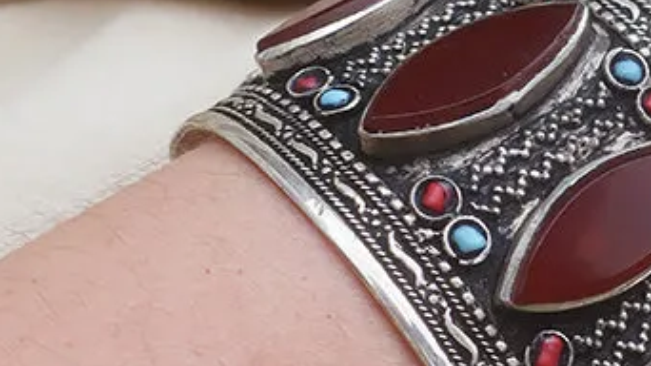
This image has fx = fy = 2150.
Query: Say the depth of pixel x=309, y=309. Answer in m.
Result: Roughly 0.216 m from the viewpoint.
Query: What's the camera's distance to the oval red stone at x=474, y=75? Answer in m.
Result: 0.227 m.
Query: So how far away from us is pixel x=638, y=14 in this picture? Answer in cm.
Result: Looks like 23.4 cm.
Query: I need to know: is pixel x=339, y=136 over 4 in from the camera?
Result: yes
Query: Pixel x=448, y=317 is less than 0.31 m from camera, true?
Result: yes
